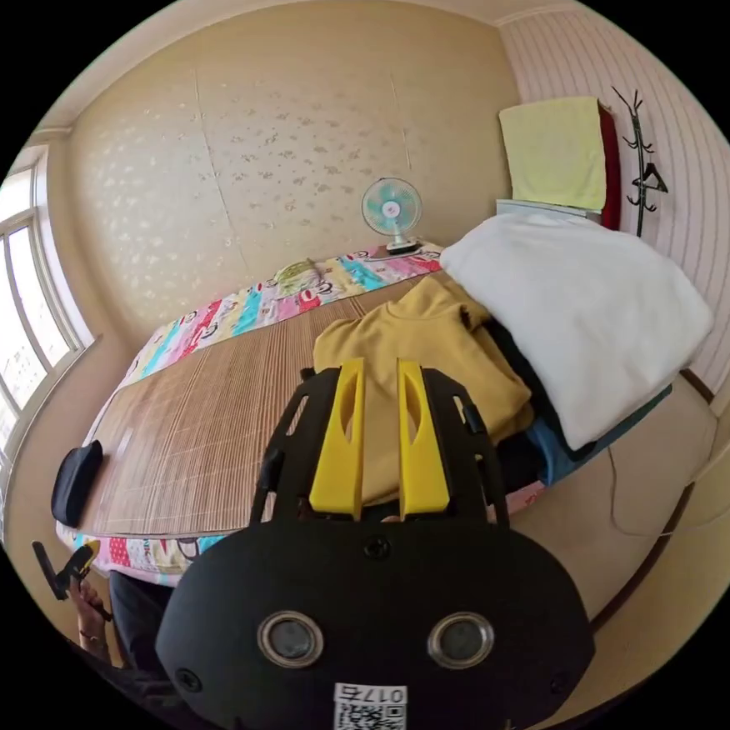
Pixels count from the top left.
**Verify: the fan seen at (392, 209) has smaller depth from the camera than the spot at (341, 477).**
no

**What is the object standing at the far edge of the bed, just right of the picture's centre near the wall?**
An electric fan

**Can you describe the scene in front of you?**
I'm in a bedroom with a bed covered by a brown slatted mat over a colourful patterned sheet. Folded clothes, including a mustard-yellow garment and a white one on a pile, lie in front of my black and yellow gripper. There is a window on the left, and a fan stands near the patterned beige wall.

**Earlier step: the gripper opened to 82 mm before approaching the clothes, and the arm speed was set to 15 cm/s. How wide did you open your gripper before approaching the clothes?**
I opened my gripper to 82 mm.

**Does the spot at (265, 260) fall at a range of less than 0.83 m from the camera?**
no

**How much deeper does the spot at (400, 282) sit in the image than the spot at (207, 412), in m? No need to be exact.**
0.4 m

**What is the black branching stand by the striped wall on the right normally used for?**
Hanging coats and clothes

